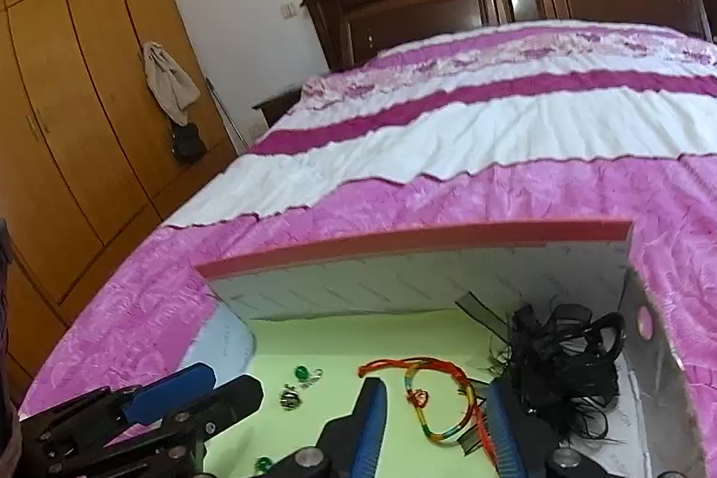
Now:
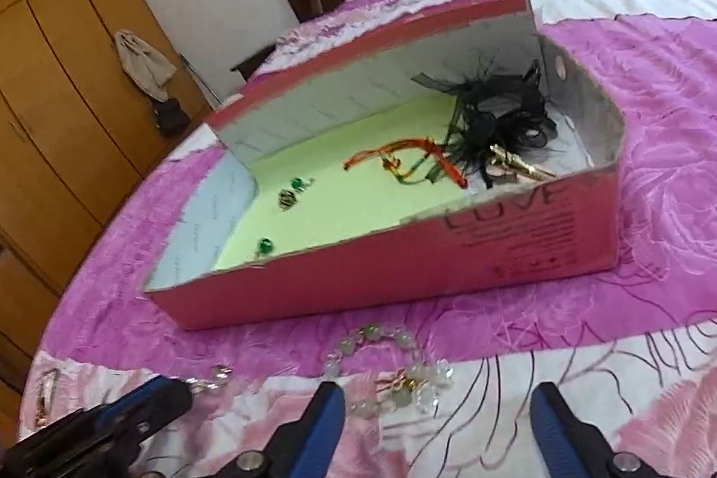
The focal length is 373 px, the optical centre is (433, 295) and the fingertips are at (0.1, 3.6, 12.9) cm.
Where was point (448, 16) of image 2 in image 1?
[520, 228]
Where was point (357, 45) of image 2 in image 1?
[389, 239]
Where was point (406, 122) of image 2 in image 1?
[436, 330]
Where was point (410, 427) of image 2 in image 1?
out of view
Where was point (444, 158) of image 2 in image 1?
[478, 411]
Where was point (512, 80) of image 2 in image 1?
[582, 330]
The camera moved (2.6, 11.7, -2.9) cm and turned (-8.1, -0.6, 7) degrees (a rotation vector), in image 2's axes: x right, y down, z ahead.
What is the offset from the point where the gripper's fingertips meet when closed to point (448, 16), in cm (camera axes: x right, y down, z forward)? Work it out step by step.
Same point in image 1: (520, 228)
Lens distortion: too large to triangulate
Depth ≈ 18.4 cm
Right of the camera ≈ 0.9 cm
Down from the camera ≈ -17.4 cm
From the fingertips = (right, down, depth) - fingertips = (0.9, -17.4, 18.4) - (0.1, 3.6, 12.9) = (0.8, -21.0, 5.5) cm
Would closing now pinch that exact spot? no
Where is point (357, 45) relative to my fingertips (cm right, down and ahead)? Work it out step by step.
Same point in image 1: (389, 239)
Lens distortion: too large to triangulate
Depth ≈ 20.4 cm
Right of the camera ≈ -5.1 cm
Down from the camera ≈ -16.7 cm
From the fingertips = (right, down, depth) - fingertips = (-5.1, -16.7, 20.4) - (0.1, 3.6, 12.9) = (-5.2, -20.3, 7.5) cm
Would closing now pinch that exact spot? no
